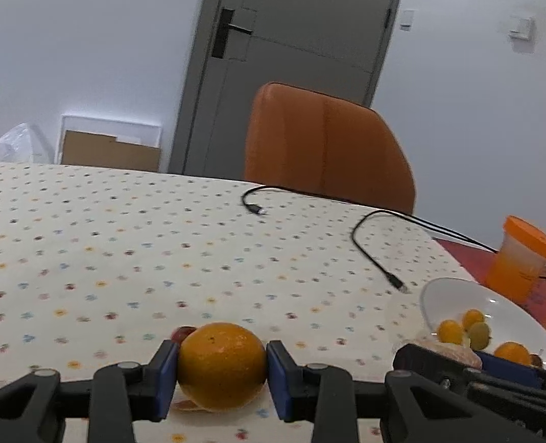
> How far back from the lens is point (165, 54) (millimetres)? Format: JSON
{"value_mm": 1471}
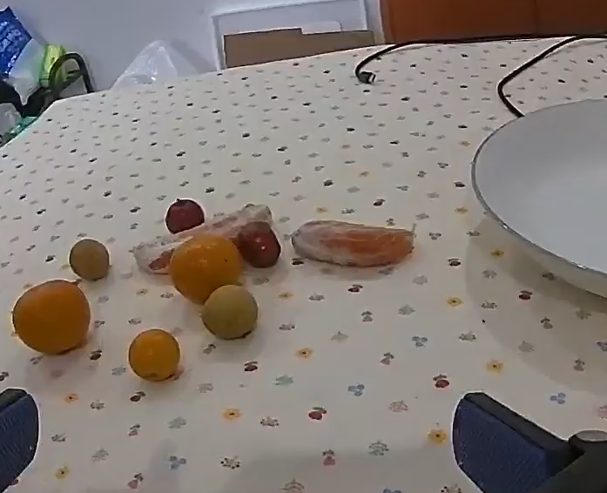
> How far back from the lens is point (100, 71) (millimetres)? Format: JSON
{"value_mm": 1995}
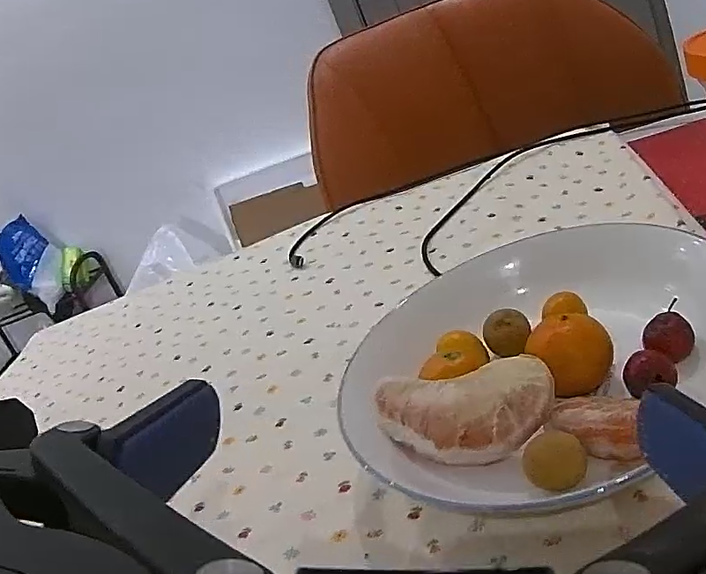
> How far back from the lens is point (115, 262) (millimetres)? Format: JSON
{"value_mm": 2051}
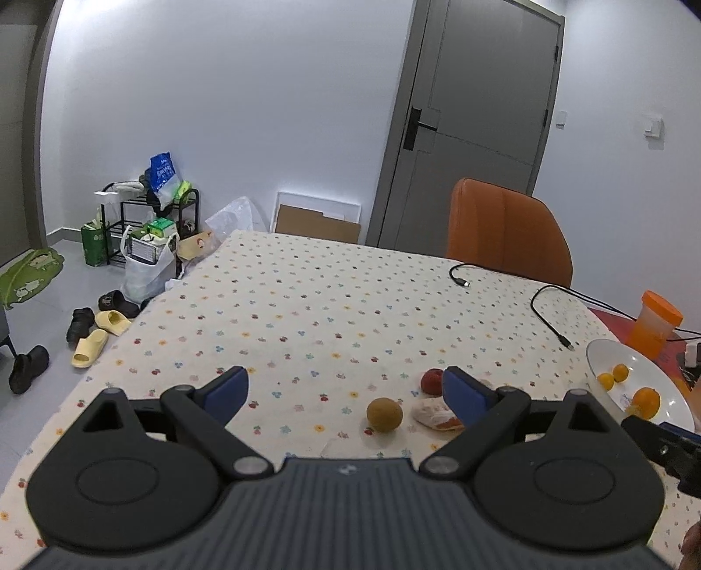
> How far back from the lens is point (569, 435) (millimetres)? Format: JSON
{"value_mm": 61}
